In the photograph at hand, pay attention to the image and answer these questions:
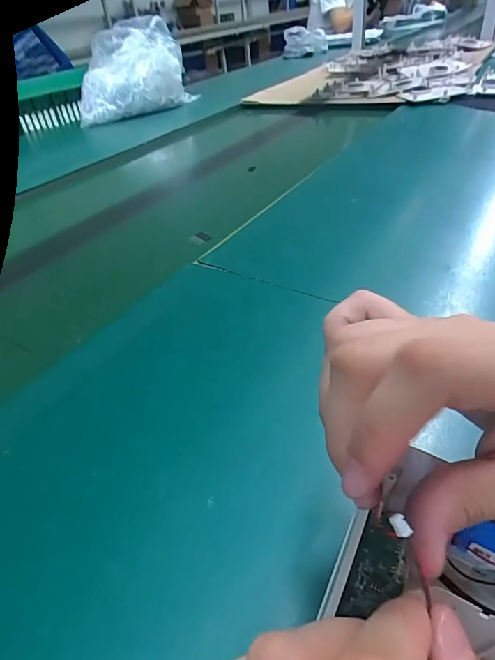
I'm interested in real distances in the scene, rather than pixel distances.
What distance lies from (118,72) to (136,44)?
8.4cm

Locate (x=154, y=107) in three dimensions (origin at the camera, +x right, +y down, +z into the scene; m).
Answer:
(-0.239, -0.573, 1.053)

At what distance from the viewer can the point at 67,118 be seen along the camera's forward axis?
3.660ft

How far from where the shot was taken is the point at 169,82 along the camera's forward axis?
1056mm

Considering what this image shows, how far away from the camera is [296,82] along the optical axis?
1.051 metres

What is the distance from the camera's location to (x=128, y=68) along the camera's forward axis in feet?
3.479

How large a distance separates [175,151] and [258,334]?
0.834m

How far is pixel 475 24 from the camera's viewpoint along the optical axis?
2.002 meters

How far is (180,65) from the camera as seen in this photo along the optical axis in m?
1.073

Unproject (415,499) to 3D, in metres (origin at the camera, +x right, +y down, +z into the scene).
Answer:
(0.049, 0.050, 0.120)

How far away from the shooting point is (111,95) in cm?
100.1

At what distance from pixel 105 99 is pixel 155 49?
0.619ft

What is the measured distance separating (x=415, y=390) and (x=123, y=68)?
4.096 feet

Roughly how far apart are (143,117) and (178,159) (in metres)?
0.141

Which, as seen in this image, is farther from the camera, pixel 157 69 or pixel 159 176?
pixel 159 176

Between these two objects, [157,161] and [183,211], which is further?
[157,161]

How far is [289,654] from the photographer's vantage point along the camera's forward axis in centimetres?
9.2

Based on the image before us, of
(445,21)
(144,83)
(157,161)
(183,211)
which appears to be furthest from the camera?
(445,21)

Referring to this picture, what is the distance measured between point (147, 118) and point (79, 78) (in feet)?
0.867

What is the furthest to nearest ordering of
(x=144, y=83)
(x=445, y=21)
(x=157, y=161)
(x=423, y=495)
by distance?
(x=445, y=21)
(x=157, y=161)
(x=144, y=83)
(x=423, y=495)

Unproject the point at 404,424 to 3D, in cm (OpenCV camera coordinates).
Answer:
(3.9, 2.3, 10.1)

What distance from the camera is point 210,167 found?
2.573 ft
